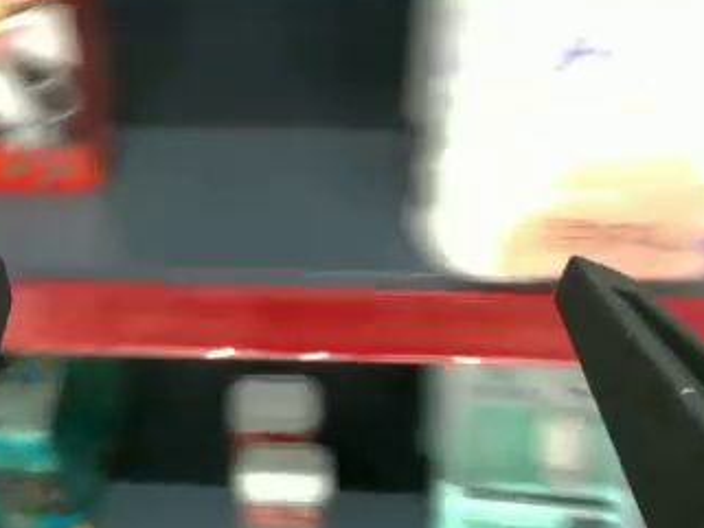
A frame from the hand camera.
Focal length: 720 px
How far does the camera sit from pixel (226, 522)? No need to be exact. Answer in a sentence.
The camera sees pixel (226, 522) at a depth of 66 centimetres.
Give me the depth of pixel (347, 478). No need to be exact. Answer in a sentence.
In camera coordinates, pixel (347, 478) has a depth of 72 centimetres.
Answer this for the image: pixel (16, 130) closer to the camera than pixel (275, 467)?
yes
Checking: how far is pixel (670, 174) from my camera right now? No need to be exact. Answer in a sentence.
The depth of pixel (670, 174) is 34 centimetres.
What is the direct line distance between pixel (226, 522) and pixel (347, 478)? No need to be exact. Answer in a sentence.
In the real scene, pixel (226, 522) and pixel (347, 478) are separated by 13 centimetres, point to point.
